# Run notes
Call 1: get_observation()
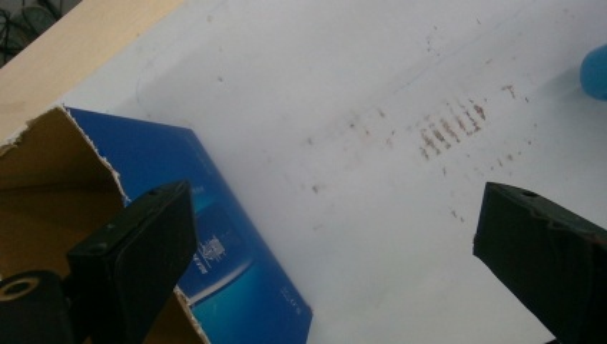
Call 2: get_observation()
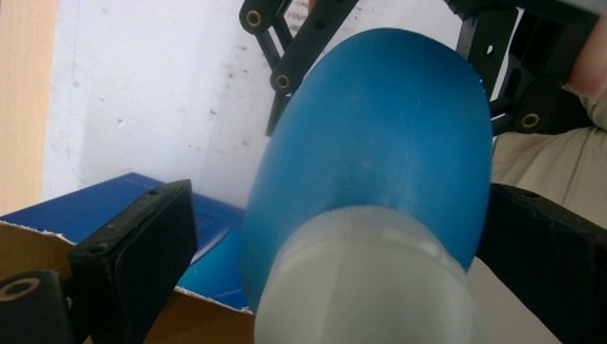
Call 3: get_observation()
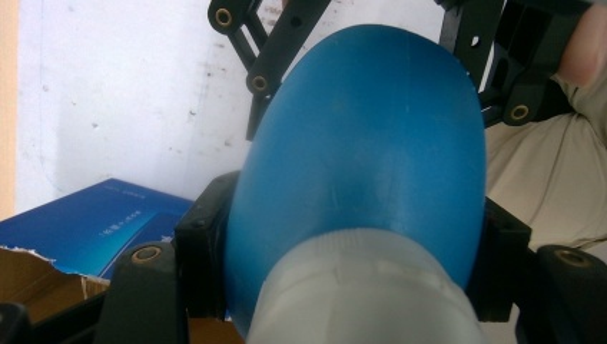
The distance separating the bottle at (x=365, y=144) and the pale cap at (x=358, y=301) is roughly 3.2 cm.
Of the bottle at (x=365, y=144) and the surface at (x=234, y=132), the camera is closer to the bottle at (x=365, y=144).
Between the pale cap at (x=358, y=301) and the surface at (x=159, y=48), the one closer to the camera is the pale cap at (x=358, y=301).
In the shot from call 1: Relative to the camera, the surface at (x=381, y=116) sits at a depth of 31.7 cm.
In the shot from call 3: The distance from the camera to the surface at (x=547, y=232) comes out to 46.1 cm.
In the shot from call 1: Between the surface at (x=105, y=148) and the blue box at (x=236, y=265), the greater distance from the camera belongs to the blue box at (x=236, y=265).
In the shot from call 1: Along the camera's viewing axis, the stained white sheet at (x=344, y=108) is 32.1 cm out.
